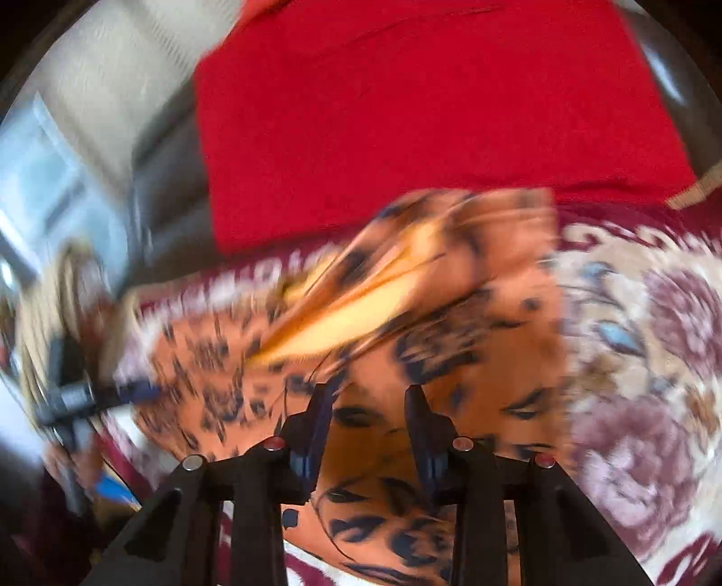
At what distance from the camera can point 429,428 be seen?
0.285 ft

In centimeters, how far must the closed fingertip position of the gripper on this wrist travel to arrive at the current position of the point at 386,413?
1.7

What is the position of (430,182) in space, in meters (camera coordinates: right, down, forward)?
(0.072, -0.145, 0.276)

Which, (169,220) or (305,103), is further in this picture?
(169,220)

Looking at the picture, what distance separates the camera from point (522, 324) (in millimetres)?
134

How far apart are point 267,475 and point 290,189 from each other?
35.5 cm

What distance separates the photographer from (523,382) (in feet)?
0.39

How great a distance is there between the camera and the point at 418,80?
8.95 inches

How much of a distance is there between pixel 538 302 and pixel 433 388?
0.256 feet

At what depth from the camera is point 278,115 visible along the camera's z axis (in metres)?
0.30

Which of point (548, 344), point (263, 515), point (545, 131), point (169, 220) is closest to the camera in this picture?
point (263, 515)

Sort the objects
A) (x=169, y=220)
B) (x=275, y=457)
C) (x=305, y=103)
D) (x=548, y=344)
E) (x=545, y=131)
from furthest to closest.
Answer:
1. (x=169, y=220)
2. (x=305, y=103)
3. (x=545, y=131)
4. (x=548, y=344)
5. (x=275, y=457)

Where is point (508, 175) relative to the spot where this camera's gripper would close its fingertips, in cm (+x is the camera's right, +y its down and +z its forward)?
(14.9, -18.2, 10.6)

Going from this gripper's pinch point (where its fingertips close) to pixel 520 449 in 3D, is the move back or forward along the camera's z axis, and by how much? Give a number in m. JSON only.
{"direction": "back", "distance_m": 0.025}

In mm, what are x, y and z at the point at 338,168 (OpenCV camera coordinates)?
(-33, -178, 307)

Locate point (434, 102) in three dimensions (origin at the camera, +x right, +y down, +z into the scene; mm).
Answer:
(78, -237, 236)

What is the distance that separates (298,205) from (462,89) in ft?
0.83

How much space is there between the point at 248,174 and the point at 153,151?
15.76 inches

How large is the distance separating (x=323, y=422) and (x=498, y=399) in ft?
0.27

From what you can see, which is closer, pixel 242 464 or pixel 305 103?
pixel 242 464

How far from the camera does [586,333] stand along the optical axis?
11.7cm

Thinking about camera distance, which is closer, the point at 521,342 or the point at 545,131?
the point at 521,342

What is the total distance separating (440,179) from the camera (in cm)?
27.0

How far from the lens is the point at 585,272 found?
13.3 cm

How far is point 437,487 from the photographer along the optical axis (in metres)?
0.06

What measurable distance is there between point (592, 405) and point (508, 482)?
8.9 centimetres

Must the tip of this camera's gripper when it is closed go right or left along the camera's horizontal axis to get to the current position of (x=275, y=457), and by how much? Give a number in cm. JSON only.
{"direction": "left", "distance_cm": 2.8}
